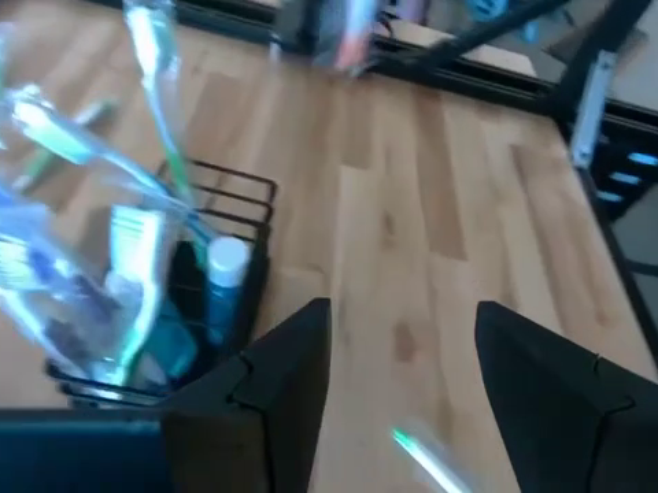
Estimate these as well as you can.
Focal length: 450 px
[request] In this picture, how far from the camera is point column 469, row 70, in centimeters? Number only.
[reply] 64.5
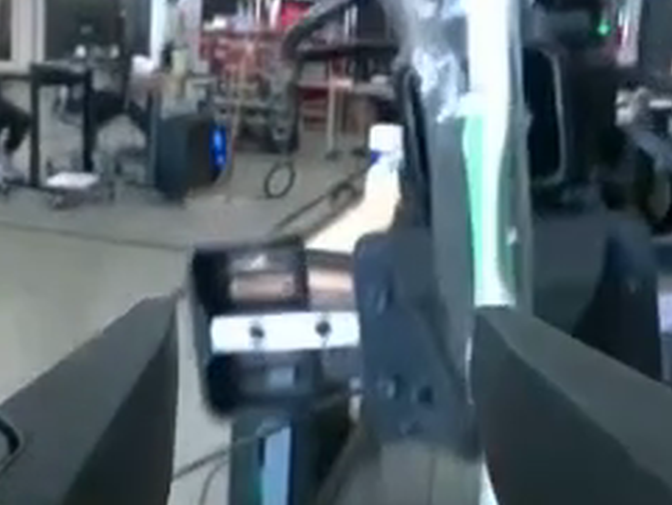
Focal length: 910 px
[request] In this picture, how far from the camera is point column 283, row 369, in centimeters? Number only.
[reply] 27.4
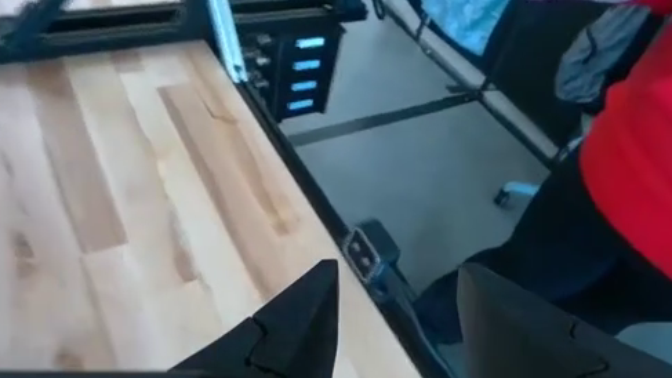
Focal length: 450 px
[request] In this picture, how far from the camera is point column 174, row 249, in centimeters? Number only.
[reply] 43.2
